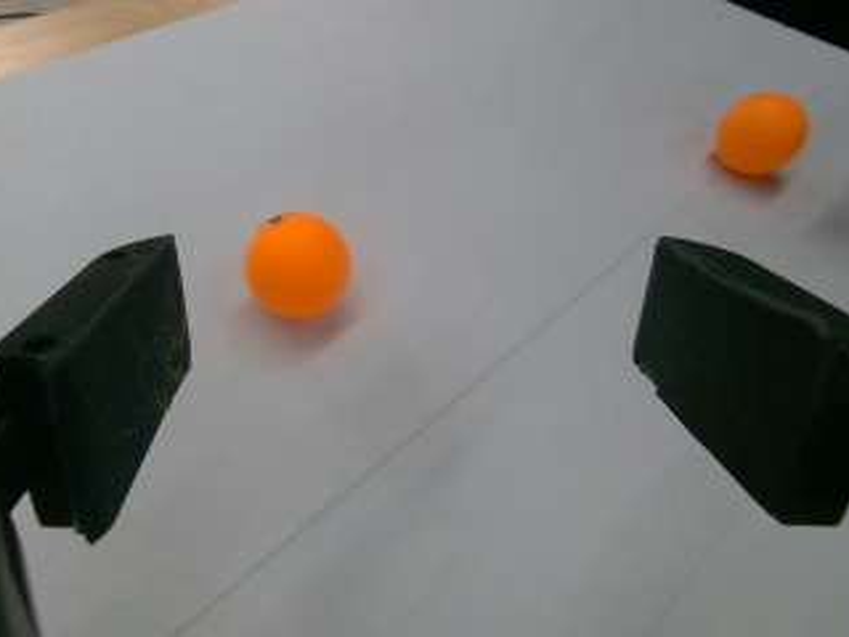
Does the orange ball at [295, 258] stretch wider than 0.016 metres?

Yes.

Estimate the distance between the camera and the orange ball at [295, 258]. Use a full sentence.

Along the camera's viewing axis, the orange ball at [295, 258] is 0.203 metres out.

